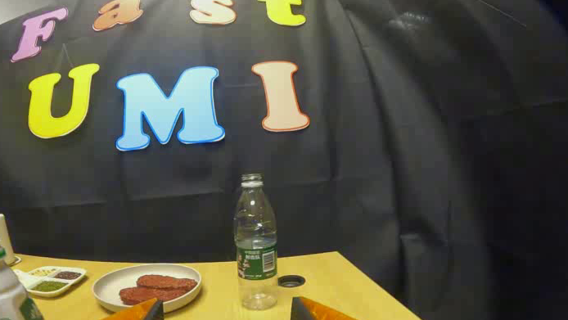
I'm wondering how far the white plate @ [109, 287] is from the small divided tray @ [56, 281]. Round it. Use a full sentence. The small divided tray @ [56, 281] and the white plate @ [109, 287] sit about 13 cm from each other.
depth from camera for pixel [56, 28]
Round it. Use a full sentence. Along the camera's viewing axis, pixel [56, 28] is 73 cm out.
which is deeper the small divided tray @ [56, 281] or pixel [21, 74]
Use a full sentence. Comparing pixel [21, 74] and the small divided tray @ [56, 281], the more distant object is pixel [21, 74].
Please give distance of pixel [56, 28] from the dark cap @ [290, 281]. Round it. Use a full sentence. From pixel [56, 28] to the dark cap @ [290, 281] it is 142 cm.
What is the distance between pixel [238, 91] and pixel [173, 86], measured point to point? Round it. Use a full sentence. The Euclidean distance from pixel [238, 91] to pixel [173, 86] measures 21 cm.
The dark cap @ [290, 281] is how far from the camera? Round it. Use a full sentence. The camera sees the dark cap @ [290, 281] at a depth of 43 cm.
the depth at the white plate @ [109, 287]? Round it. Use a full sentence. The white plate @ [109, 287] lies at roughly 35 cm from the camera.
